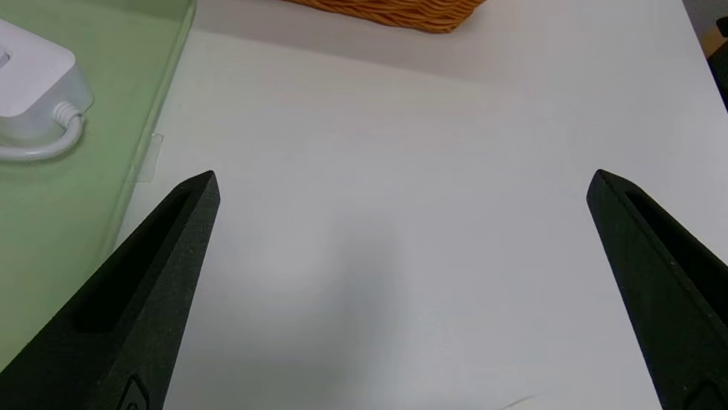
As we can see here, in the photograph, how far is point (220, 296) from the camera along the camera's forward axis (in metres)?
0.225

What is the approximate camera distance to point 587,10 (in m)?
0.408

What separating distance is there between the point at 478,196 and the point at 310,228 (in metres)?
0.103

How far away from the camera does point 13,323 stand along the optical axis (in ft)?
0.651

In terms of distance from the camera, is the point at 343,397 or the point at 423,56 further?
the point at 423,56

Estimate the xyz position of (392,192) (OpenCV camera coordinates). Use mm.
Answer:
(16, -7, 275)

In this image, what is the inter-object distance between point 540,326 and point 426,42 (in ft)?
0.679

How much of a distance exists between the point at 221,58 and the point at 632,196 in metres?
0.254

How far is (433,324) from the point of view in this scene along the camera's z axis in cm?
24.1

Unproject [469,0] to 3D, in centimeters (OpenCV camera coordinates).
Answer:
(6.8, -13.1, 31.1)

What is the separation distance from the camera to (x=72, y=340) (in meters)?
0.075

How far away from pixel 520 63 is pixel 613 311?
18.7 centimetres

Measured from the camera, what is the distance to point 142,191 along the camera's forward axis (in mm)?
243

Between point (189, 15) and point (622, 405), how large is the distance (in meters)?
0.328

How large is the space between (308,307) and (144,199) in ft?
0.324

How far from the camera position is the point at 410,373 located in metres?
0.226

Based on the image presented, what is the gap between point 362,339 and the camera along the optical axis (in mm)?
229

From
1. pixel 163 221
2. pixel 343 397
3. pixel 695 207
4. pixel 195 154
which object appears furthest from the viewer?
pixel 695 207

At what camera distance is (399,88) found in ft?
1.044

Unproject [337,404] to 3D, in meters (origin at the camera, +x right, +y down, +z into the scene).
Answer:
(-0.011, 0.088, 0.212)

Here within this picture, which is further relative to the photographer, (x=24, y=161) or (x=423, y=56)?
(x=423, y=56)

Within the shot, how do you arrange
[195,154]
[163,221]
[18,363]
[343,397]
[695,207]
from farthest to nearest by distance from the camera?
[695,207]
[195,154]
[343,397]
[163,221]
[18,363]

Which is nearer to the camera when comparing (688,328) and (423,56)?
(688,328)
